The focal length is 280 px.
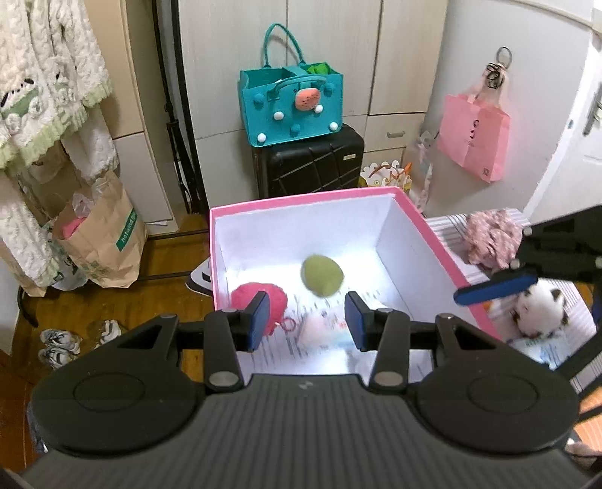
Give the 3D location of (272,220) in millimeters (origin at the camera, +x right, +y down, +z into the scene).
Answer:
(-32, -12, 284)

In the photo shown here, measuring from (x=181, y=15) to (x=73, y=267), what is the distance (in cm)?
91.6

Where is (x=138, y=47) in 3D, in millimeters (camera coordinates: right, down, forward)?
(-572, -637, 687)

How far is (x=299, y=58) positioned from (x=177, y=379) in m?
0.935

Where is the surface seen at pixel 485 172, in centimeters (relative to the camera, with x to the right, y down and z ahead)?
(65.6, -21.4, 84.0)

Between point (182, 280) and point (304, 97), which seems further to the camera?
point (182, 280)

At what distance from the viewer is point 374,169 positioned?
127.8cm

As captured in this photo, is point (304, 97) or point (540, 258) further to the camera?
point (304, 97)

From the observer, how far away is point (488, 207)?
95.1cm

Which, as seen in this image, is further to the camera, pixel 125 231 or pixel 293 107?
pixel 125 231

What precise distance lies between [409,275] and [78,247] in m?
0.885

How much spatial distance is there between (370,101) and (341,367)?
1037mm

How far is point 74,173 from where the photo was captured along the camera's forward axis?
78.0 cm

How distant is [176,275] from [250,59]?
0.846 m

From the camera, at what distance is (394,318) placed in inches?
3.94

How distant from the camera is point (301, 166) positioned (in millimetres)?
839

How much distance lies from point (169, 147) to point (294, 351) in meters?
1.108

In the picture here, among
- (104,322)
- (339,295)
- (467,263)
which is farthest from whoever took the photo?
(104,322)

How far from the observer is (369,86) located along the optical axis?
971mm

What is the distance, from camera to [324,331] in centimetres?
25.8

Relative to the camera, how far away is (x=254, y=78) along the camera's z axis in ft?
2.422

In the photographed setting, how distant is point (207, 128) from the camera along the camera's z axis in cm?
86.2

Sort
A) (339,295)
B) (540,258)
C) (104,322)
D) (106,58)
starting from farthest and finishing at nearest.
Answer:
(104,322)
(106,58)
(339,295)
(540,258)
